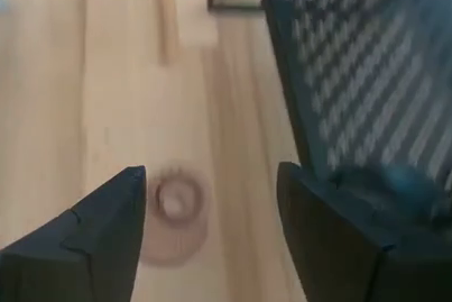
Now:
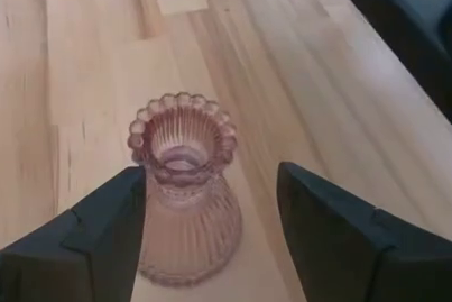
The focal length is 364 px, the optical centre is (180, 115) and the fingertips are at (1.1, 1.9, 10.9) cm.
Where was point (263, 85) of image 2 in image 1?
[245, 125]
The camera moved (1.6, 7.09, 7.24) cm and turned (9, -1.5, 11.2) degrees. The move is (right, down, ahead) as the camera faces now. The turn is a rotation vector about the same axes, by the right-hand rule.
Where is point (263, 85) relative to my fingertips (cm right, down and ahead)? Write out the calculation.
Match in image 1: (245, 125)
Lens distortion: small
Without the rotation = (245, 125) rotated by (-9, 1.5, -11.2) degrees = (262, 169)
Disparity in y = 169 - 85 = 84 px
Pixels from centre = 169 - 115 = 54 px
Depth = (focal length · move down - pixels from centre · move ahead) / disparity = (364 · 7.09 - 54 · 7.24) / 84 = (2580.76 - 390.96) / 84 = 2189.8 / 84 = 26.1 cm
Right of the camera = (x - centre x) · depth / focal length = (263 - 180) · 26.1 / 364 = 6.0 cm
Down from the camera = (y - centre y) · depth / focal length = (85 - 115) · 26.1 / 364 = -2.2 cm
Offset = (right, down, depth) - fingertips = (6.0, -2.2, 26.1) - (1.1, 1.9, 10.9) = (4.9, -4.1, 15.2) cm
Between the fingers? no
